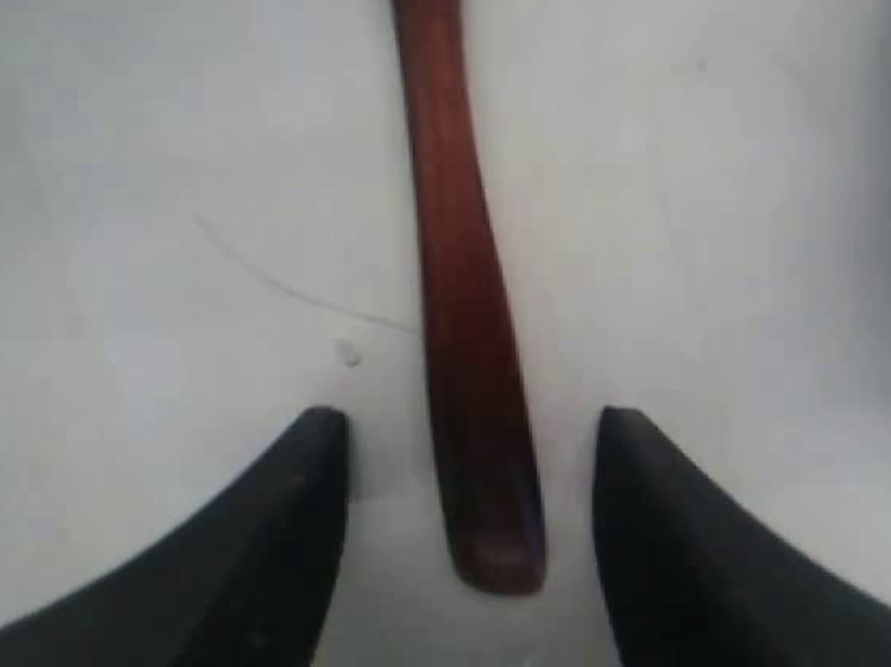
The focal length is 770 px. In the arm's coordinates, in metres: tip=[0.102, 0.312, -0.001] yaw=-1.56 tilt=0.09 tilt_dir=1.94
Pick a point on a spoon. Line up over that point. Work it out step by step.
Spoon: at (458, 305)
Where the gripper would land: (476, 464)
Error right in the picture ≈ -0.003 m
Error up in the picture ≈ 0.028 m
Picture right, in the arm's axes = (cos(yaw), sin(yaw)) = (cos(-1.56), sin(-1.56)) = (0.011, -1.000)
Picture up, in the arm's axes = (-sin(yaw), cos(yaw)) = (1.000, 0.011)
Move = error right · picture right + error up · picture up = -0.003 · (0.011, -1.000) + 0.028 · (1.000, 0.011) = (0.028, 0.003) m
Goal = tip + move = (0.102, 0.312) + (0.028, 0.003) = (0.130, 0.315) m
Length of the move = √(0.028² + 0.003²) = 0.028 m
Lined up already (within 0.02 m)? 0.028 ≥ 0.02, so no
